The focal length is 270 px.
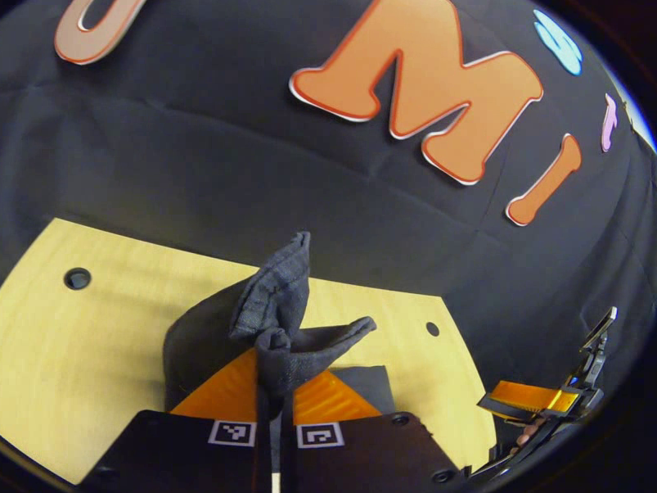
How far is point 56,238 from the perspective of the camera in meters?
0.305

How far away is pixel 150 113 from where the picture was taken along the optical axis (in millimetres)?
255

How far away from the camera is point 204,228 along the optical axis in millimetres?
442

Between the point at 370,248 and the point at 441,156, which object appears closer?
the point at 441,156

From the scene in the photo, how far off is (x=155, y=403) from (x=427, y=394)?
0.596 metres

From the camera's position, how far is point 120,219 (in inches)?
14.73

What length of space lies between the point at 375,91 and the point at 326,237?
12.31 inches

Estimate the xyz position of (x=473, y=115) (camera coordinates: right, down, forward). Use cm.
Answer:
(24.7, -23.0, 32.5)

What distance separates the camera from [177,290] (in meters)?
0.416

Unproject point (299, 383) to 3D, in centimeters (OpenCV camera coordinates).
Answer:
(-1.0, 6.8, 10.0)

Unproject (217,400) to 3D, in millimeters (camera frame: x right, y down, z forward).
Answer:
(-40, 70, 80)

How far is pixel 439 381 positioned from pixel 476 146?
64.3 cm

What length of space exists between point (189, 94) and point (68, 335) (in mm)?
448

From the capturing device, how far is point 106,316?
0.296m

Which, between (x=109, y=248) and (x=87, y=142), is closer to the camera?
(x=87, y=142)

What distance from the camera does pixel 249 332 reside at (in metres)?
0.123

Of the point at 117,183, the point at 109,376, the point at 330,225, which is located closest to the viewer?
the point at 109,376

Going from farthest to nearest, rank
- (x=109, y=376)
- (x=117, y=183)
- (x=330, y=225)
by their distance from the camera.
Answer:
(x=330, y=225), (x=117, y=183), (x=109, y=376)

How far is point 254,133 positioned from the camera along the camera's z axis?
0.322 meters

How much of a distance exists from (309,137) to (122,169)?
0.306 meters

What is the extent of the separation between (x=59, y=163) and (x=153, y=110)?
0.736ft

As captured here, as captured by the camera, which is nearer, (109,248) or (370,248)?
(109,248)

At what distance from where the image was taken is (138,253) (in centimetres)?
41.5
